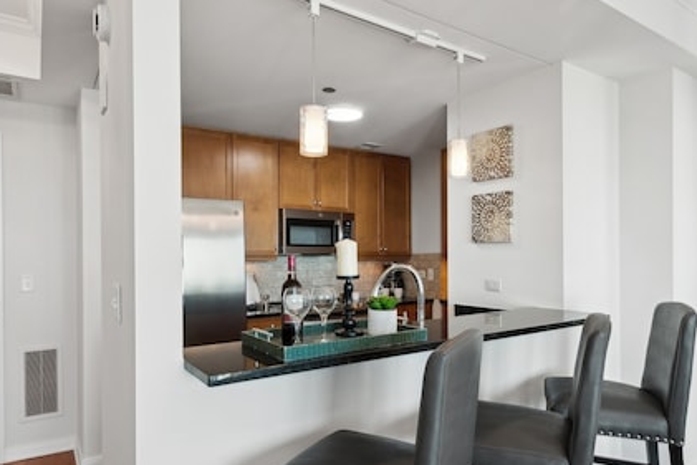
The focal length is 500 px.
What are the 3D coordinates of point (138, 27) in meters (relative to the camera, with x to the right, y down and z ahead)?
(-0.58, -0.57, 1.41)

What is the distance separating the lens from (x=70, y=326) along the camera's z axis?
11.6ft

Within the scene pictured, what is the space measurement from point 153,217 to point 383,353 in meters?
0.80

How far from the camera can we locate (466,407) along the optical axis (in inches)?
49.3

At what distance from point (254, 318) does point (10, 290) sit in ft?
5.36

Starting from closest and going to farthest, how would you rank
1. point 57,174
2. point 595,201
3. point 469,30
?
1. point 469,30
2. point 595,201
3. point 57,174

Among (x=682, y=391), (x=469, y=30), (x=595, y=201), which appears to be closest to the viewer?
(x=682, y=391)

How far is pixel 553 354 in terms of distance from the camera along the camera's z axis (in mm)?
2533

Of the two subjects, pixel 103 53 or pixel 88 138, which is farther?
pixel 88 138

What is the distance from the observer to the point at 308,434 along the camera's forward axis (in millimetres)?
1693

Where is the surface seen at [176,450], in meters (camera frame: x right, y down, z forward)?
(-0.50, 0.63, 1.44)

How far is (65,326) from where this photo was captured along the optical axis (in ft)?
11.5

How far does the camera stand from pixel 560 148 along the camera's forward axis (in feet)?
8.70

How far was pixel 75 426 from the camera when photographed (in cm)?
348

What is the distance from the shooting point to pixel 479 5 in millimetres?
2076

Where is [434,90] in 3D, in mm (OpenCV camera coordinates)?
(551, -902, 3168)

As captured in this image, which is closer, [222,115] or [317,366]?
[317,366]

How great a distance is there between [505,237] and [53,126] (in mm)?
3120

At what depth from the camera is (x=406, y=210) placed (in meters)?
5.08

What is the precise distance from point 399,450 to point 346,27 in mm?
1815

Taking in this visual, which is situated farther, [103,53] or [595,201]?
[595,201]

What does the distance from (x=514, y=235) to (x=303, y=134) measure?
1.51m

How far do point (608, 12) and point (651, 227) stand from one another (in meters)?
1.29
